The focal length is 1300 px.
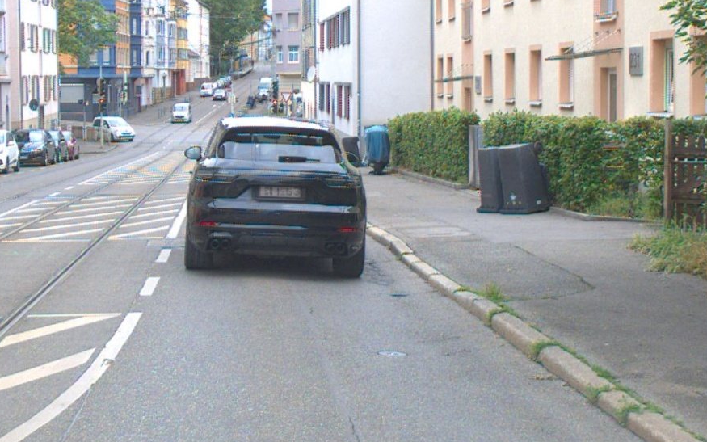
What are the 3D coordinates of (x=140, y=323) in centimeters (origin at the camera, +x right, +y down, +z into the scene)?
(-164, 76, 1005)

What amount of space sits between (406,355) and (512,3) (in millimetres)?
27889

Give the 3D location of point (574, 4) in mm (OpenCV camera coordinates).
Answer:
(4983, -4661, 29595)

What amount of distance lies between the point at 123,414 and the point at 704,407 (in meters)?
3.07

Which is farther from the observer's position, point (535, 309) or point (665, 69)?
point (665, 69)

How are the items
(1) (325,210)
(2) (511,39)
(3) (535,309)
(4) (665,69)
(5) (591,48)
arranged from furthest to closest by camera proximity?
(2) (511,39) → (5) (591,48) → (4) (665,69) → (1) (325,210) → (3) (535,309)

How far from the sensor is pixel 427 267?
46.9 ft

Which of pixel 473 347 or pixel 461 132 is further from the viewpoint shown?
pixel 461 132

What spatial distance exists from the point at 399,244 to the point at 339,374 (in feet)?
26.7

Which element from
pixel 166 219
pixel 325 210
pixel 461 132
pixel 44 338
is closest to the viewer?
pixel 44 338

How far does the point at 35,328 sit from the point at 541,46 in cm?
2541

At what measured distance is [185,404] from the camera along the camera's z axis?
7367 millimetres

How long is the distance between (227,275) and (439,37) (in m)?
36.1

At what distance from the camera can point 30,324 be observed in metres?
10.2

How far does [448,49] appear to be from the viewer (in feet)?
153

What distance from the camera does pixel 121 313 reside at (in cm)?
1048

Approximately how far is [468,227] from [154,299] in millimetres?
6984

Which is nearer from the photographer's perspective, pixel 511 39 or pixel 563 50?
pixel 563 50

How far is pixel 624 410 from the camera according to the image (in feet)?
23.7

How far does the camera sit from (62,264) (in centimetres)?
1449

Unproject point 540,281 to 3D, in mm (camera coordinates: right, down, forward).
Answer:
(1711, 527, 12197)

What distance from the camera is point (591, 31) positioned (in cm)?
2835

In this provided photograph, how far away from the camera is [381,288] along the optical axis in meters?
13.0
